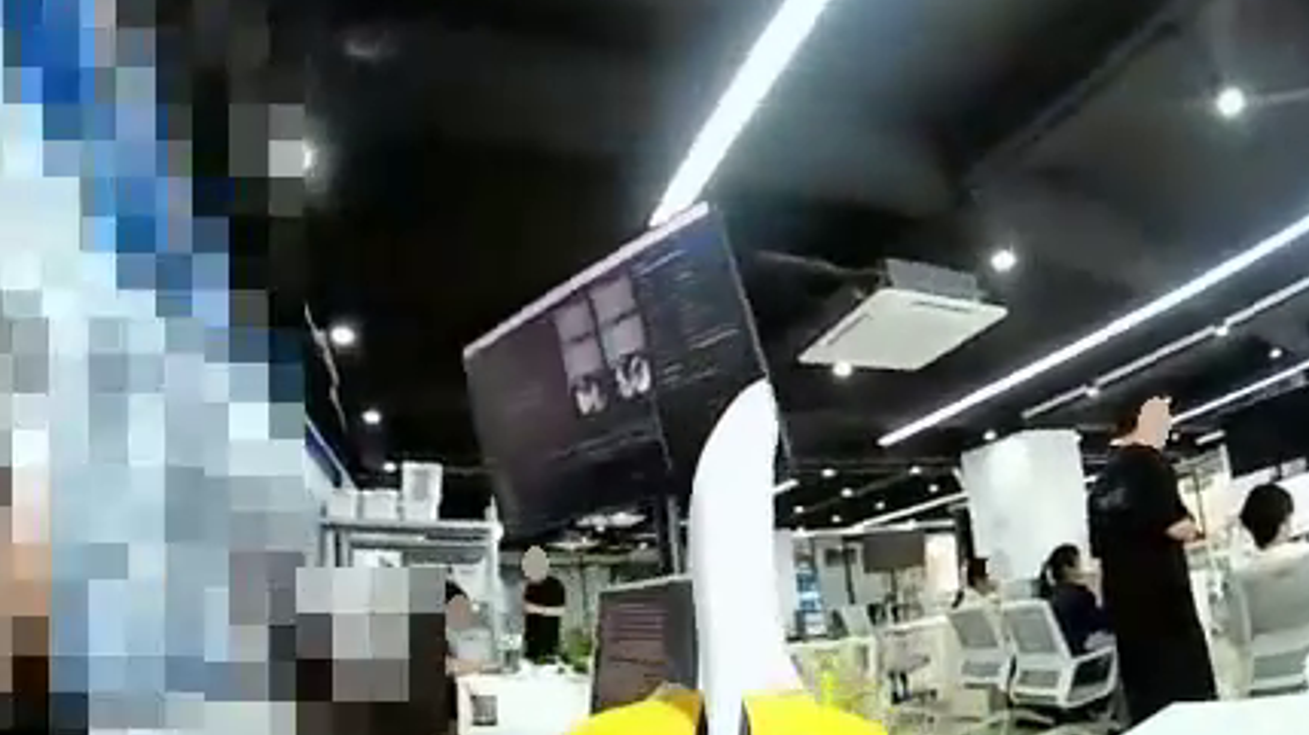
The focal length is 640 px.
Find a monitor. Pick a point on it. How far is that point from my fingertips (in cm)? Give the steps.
Where the fingertips would meet: pixel (773, 666), depth ≈ 12.8 cm
Monitor: pixel (605, 382), depth ≈ 92.0 cm
Ahead = object depth - fingertip depth = 92.0 - 12.8 = 79.2 cm
Right of the fingertips ≈ -17.6 cm
Down from the fingertips ≈ -8.7 cm
Straight-line distance = √(ahead² + right² + down²) = √(79.2² + (-17.6)² + (-8.7)²) = 81.6 cm
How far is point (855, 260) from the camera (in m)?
3.394
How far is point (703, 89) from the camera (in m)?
2.266
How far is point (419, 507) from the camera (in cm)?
441.9
